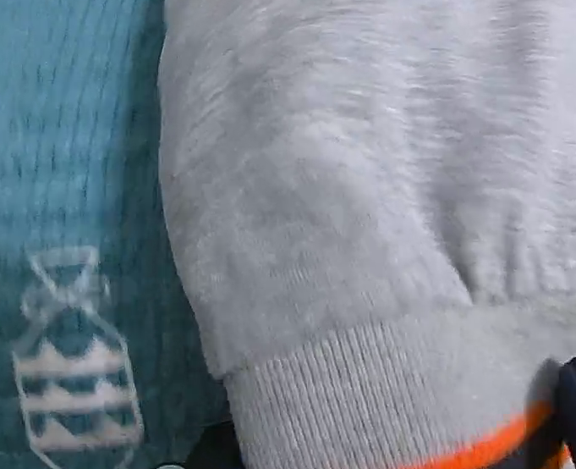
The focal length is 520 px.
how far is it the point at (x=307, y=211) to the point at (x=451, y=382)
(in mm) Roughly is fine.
41 mm
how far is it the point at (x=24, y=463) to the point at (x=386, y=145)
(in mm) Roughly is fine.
132 mm
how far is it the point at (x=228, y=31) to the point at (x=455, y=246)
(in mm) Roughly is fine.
76 mm
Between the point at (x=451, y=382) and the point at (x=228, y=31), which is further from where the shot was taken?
the point at (x=228, y=31)
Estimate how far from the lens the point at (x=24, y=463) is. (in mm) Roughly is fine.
126 mm
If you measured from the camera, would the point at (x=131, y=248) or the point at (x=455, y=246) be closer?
the point at (x=455, y=246)
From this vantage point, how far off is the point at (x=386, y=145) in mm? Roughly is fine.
109 mm
